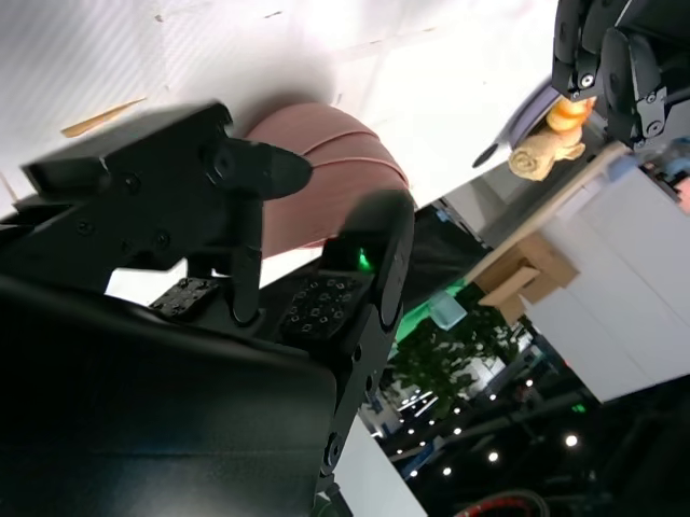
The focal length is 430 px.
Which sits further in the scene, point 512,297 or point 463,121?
point 512,297

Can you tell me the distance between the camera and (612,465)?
2.98 metres

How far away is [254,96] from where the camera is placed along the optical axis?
0.28 m

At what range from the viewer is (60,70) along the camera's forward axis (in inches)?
7.43

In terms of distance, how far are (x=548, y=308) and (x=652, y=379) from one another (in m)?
0.60

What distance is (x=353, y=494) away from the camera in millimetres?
2106

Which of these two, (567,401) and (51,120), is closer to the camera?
(51,120)

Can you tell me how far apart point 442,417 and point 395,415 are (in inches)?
18.06

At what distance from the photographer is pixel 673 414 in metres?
3.05

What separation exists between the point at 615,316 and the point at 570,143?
1820 mm

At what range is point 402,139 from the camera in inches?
19.06

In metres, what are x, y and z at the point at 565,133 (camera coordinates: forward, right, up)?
(0.689, 0.355, 0.210)

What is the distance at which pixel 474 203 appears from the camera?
2.12 meters

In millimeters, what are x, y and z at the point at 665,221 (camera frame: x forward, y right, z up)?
(1884, 1425, 180)

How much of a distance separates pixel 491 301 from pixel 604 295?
570 millimetres

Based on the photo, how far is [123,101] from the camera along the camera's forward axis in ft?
0.73

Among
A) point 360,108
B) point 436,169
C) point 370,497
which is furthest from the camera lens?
point 370,497

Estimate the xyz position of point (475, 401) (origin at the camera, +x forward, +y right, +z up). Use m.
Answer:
(4.154, 1.255, -1.372)

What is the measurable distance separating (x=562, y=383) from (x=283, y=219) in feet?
13.70

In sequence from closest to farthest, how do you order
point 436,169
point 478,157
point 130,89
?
point 130,89 < point 436,169 < point 478,157

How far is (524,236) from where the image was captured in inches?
84.67

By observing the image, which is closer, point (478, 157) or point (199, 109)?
point (199, 109)

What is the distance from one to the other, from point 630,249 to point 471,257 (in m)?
1.28
